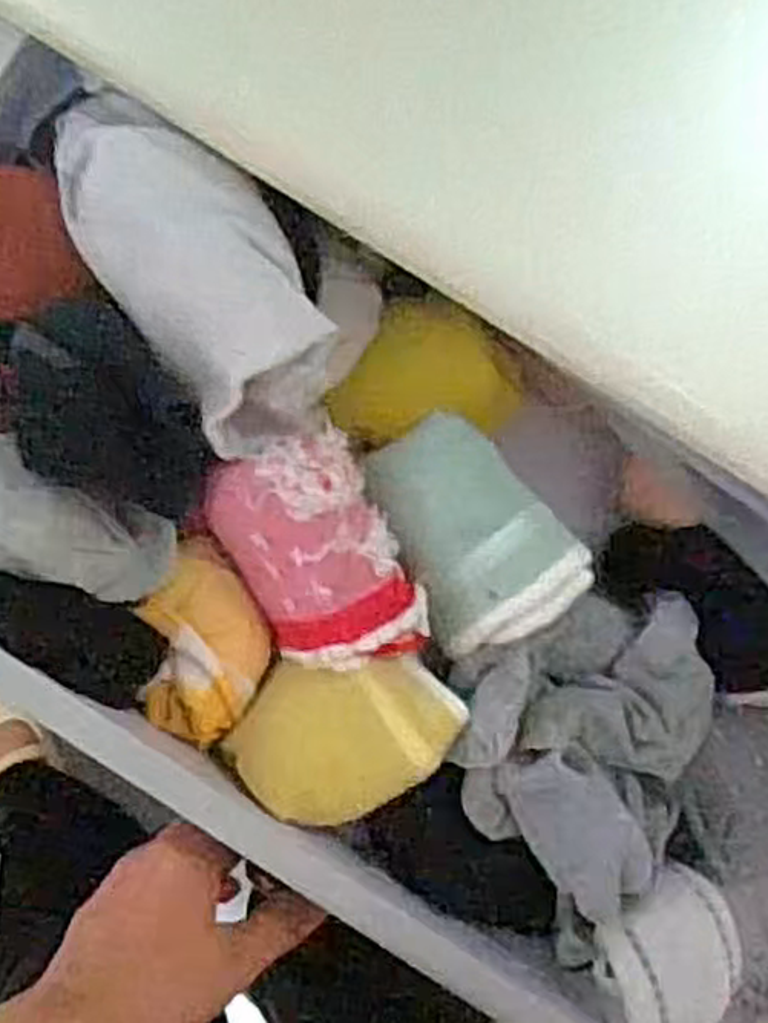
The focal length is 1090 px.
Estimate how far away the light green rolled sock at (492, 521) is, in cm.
42.9
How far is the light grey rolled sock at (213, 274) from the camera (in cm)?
43.1
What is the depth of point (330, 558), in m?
0.408
